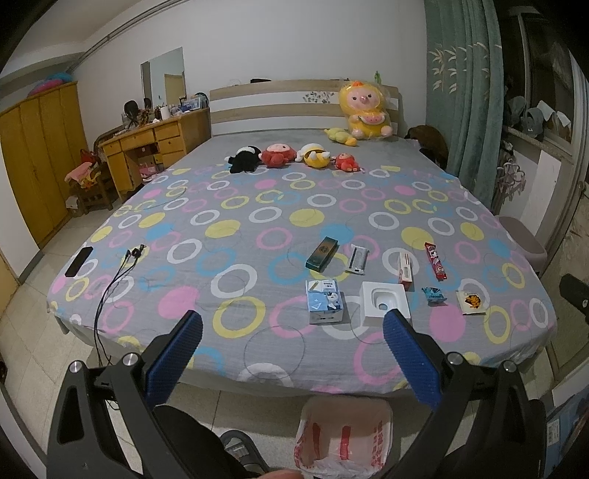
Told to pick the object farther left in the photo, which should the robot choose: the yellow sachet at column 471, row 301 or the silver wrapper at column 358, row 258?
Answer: the silver wrapper
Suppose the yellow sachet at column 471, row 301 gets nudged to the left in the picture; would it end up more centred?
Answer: yes
